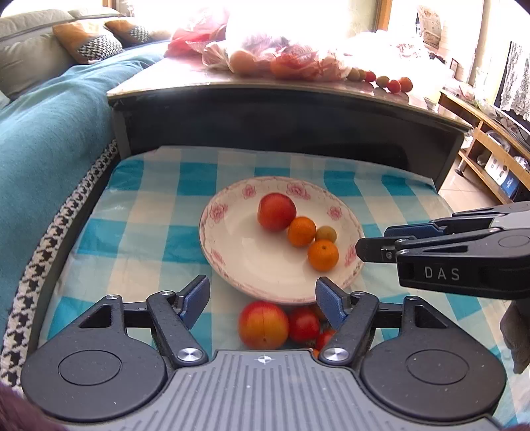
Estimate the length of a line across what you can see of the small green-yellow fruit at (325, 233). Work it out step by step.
Physical span ≈ 2.5 cm
Endpoints: (316, 232), (337, 235)
Span in pixels = √((337 - 316)² + (235 - 232)²) = 21 px
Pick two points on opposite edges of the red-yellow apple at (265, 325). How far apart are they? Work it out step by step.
Physical span ≈ 4.2 cm
Endpoints: (238, 325), (289, 325)
Span in pixels = 289 - 238 = 51 px
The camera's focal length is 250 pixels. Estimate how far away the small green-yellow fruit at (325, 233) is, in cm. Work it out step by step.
Distance = focal length × physical span / span in pixels = 250 × 2.5 / 21 = 29.8 cm
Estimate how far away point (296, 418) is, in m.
0.037
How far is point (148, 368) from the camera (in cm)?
4.8
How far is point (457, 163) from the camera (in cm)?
116.3
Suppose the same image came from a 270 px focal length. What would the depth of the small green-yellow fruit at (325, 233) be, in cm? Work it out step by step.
Distance = focal length × physical span / span in pixels = 270 × 2.5 / 21 = 32.1 cm
